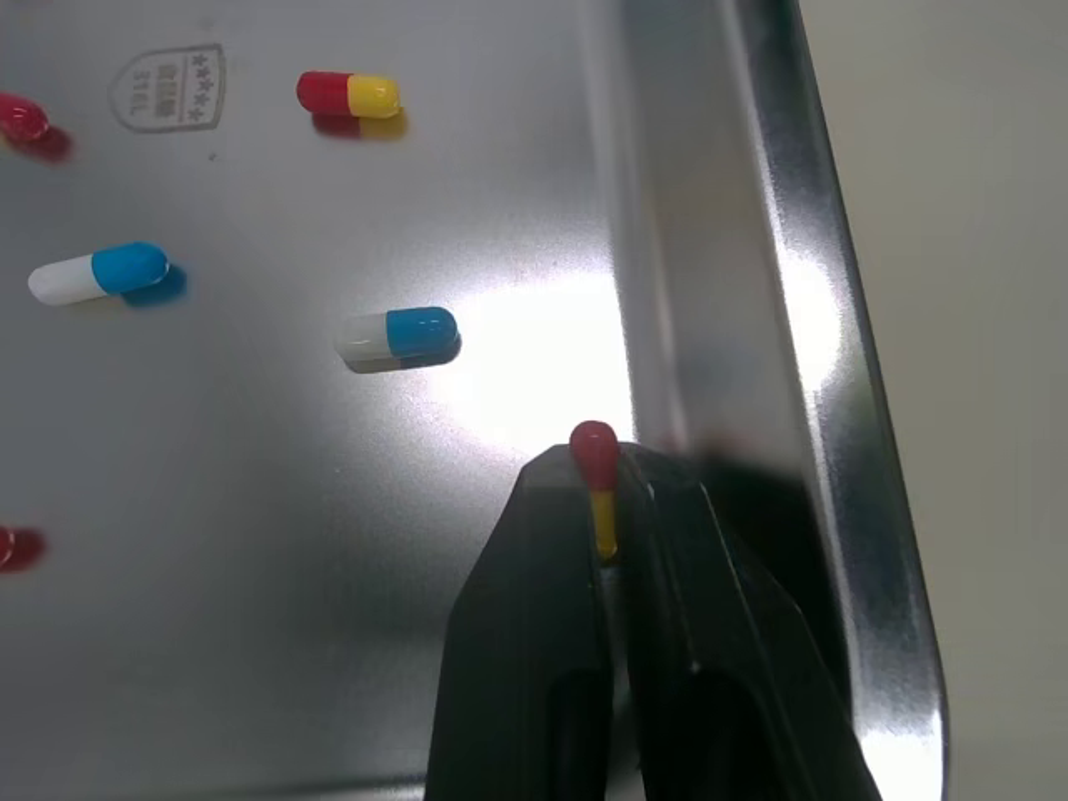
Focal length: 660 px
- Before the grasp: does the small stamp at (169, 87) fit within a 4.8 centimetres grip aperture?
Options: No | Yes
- Yes
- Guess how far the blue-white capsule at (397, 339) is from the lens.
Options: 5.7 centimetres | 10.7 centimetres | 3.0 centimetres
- 10.7 centimetres
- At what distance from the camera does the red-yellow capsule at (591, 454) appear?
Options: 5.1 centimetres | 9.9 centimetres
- 9.9 centimetres
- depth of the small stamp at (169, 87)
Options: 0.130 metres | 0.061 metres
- 0.130 metres
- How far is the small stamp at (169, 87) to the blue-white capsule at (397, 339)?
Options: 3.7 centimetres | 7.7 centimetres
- 7.7 centimetres
